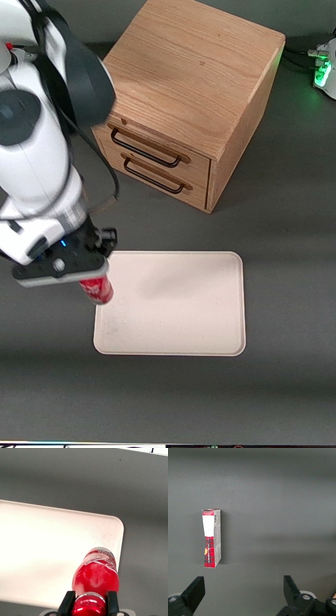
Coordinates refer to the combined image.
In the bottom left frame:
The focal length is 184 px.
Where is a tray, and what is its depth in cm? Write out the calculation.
Location: (27, 558)
Edge pixels: (41, 606), (55, 508)
Size in the image = sqrt((55 - 41)^2 + (606 - 508)^2) = 99 px
True size ≈ 27.0 cm
Distance from the camera = focal length * true size / size in the image = 184 * 27.0 / 99 = 50.2 cm
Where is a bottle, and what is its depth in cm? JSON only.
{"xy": [95, 577], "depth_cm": 16.1}
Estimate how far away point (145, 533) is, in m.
0.51
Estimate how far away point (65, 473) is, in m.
0.51
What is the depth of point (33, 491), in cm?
50.3
